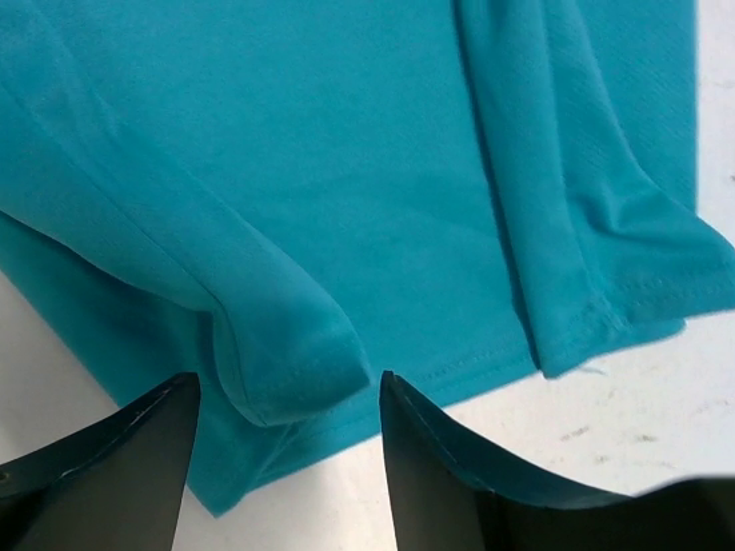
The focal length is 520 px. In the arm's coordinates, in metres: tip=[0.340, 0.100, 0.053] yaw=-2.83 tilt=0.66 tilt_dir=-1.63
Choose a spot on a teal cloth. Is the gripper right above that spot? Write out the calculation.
Teal cloth: pixel (290, 199)
Spot straight below the gripper: (279, 372)
Gap right in the image ≈ 0.010 m
Gap up in the image ≈ 0.050 m
Image right, in the arm's axes = (cos(yaw), sin(yaw)) = (cos(-2.83), sin(-2.83)) = (-0.952, -0.307)
Image up, in the arm's axes = (-sin(yaw), cos(yaw)) = (0.307, -0.952)
Move = gap right * image right + gap up * image up = 0.010 * (-0.952, -0.307) + 0.050 * (0.307, -0.952) = (0.006, -0.051) m
Target = tip + move = (0.340, 0.100) + (0.006, -0.051) = (0.346, 0.049) m
Length of the move = sqrt(0.006^2 + (-0.051)^2) = 0.051 m
Lined up (within 0.02 m)? 0.051 >= 0.02, so no
